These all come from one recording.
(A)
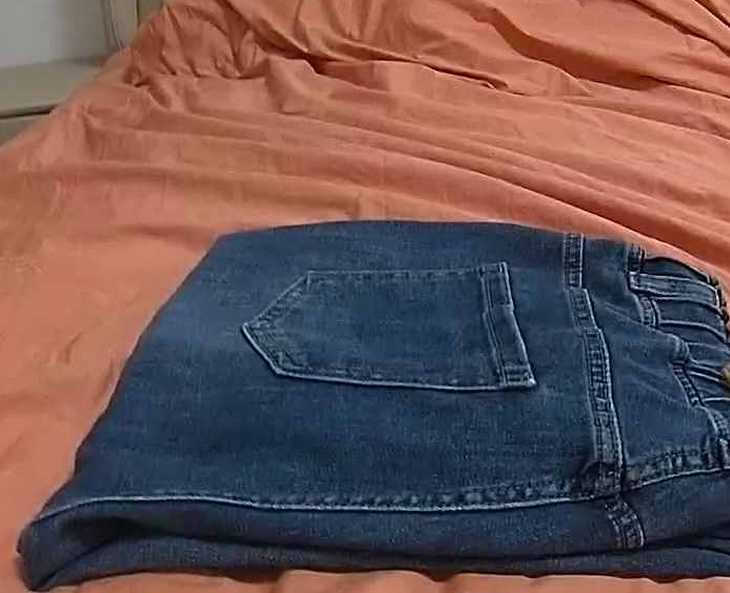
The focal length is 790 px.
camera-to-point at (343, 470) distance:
32.2 centimetres
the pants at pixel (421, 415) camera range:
33.7 centimetres
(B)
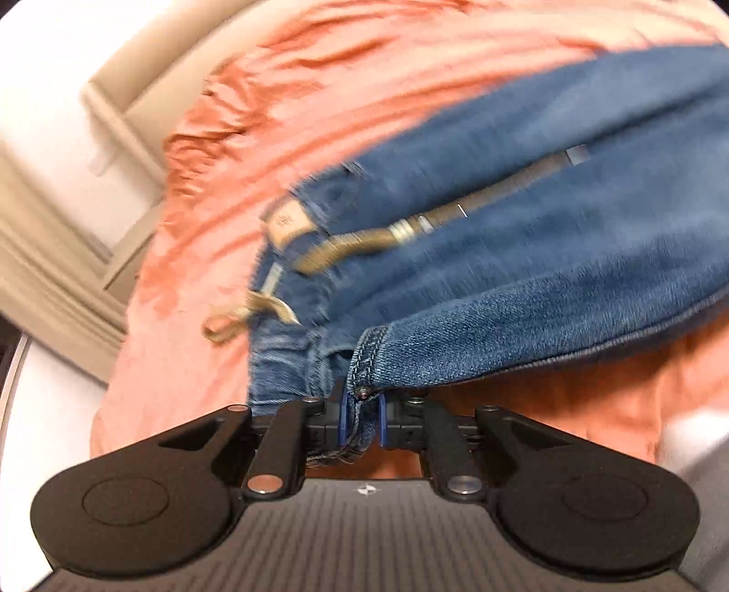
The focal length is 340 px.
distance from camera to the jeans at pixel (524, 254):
18.9 centimetres
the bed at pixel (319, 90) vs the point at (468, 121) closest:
the point at (468, 121)
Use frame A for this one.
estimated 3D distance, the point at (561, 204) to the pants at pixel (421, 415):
30.5 centimetres
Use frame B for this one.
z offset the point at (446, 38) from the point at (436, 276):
33.5 centimetres
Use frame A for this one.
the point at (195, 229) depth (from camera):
54.7 centimetres
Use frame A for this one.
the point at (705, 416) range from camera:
34.0 centimetres
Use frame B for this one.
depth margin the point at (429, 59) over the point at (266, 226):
12.3 centimetres
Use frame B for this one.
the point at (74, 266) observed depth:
99.5 centimetres
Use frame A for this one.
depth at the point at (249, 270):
46.7 centimetres
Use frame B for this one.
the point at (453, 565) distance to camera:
4.0 centimetres
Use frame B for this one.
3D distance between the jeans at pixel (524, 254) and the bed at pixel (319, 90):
68.0 centimetres
